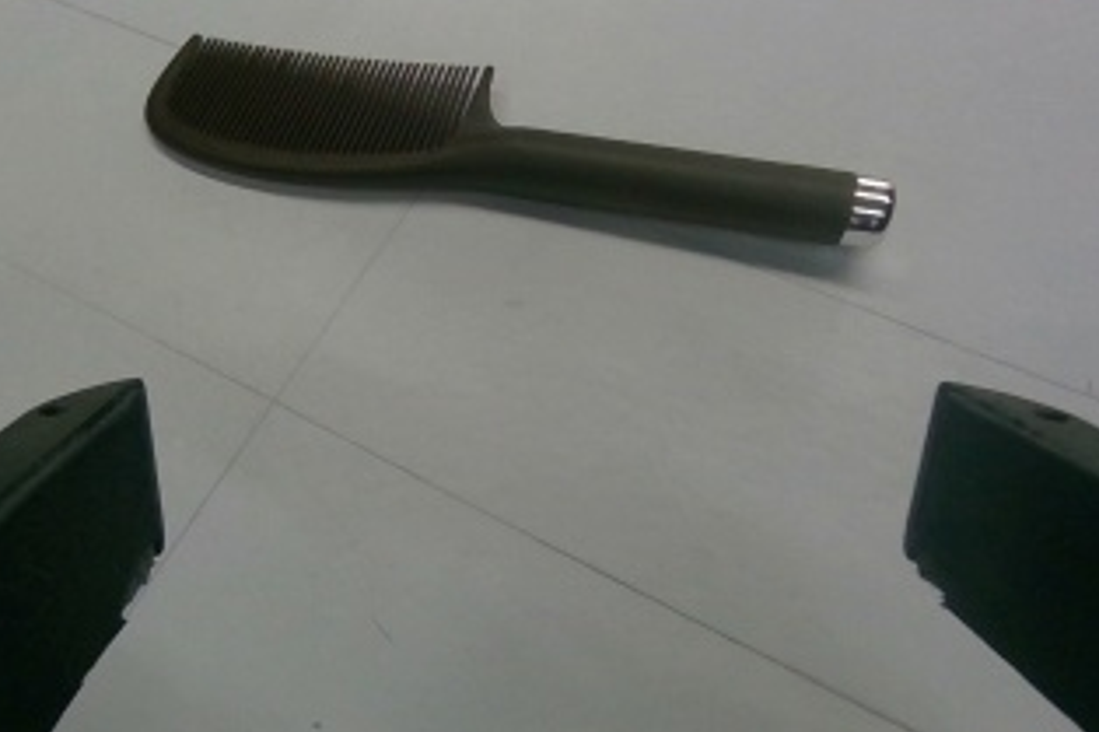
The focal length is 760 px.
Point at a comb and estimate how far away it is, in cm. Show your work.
Pixel: (285, 113)
Opposite edges: (152, 97), (886, 182)
Size in pixels = sqrt((886 - 152)^2 + (182 - 97)^2) = 739 px
Physical size: about 21.5 cm
Depth = focal length * physical size / size in pixels = 760 * 21.5 / 739 = 22.1 cm
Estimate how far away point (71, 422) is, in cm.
7.9
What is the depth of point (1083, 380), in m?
0.185
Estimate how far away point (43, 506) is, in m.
0.068
